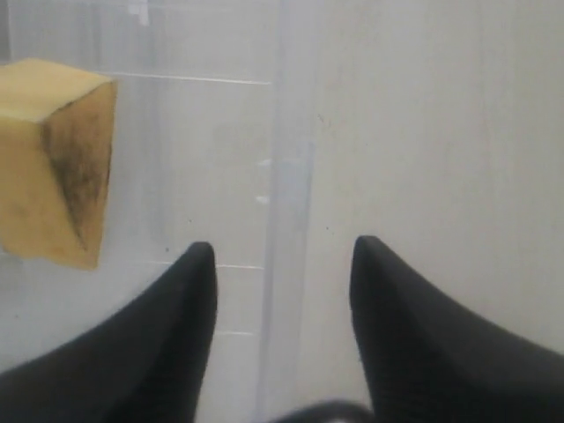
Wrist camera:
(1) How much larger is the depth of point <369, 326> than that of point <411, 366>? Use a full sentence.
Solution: Measured from the camera, point <369, 326> sits behind point <411, 366> by 2.6cm.
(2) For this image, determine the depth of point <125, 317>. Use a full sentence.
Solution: The distance between the camera and point <125, 317> comes out to 8.5cm.
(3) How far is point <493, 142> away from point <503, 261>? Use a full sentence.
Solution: The Euclidean distance from point <493, 142> to point <503, 261> measures 7.9cm.
